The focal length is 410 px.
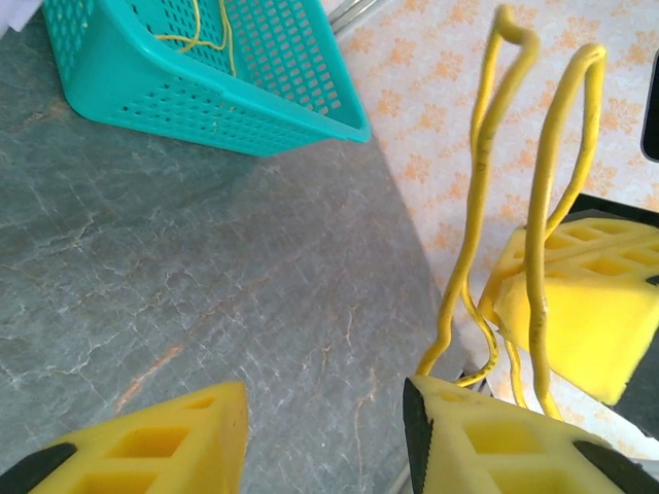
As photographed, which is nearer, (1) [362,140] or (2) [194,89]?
(2) [194,89]

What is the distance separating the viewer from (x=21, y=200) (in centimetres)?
21.5

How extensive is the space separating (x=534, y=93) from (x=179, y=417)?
74.4cm

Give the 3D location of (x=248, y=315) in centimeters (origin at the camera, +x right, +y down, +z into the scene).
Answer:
(-6.0, 5.3, 31.8)

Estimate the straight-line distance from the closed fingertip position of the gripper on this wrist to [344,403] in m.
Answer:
0.299

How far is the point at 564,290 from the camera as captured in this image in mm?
101

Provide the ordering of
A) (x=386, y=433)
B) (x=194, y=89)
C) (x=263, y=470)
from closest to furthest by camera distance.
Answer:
1. (x=194, y=89)
2. (x=263, y=470)
3. (x=386, y=433)

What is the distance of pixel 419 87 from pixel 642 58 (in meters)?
0.330

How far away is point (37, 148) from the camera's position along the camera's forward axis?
23.2 centimetres

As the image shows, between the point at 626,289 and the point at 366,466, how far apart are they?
0.328 m

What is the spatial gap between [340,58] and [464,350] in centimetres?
53.0

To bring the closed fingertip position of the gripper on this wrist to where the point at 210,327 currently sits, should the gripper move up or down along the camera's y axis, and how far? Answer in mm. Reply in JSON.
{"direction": "down", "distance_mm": 21}

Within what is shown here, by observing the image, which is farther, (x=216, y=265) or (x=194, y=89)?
(x=216, y=265)

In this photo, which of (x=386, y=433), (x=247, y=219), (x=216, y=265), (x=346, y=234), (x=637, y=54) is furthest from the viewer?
(x=637, y=54)

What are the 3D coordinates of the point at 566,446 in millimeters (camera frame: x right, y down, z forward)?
(37, 30, 61)

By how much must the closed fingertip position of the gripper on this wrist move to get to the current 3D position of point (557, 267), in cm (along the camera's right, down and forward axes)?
(6.2, -3.0, 1.5)

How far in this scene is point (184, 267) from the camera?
28.5cm

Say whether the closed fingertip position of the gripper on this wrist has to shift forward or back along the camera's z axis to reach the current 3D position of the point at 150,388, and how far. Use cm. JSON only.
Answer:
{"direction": "forward", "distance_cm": 13.9}

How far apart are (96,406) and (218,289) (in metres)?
0.115

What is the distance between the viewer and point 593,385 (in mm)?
103

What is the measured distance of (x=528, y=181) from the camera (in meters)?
0.668

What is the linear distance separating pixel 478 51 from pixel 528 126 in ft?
0.518

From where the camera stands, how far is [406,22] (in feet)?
2.472

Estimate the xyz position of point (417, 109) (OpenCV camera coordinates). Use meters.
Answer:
(0.174, -0.259, 0.756)

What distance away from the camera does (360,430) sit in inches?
14.82

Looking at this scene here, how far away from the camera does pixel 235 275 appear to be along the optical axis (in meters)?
0.323

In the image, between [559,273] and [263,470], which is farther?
[263,470]
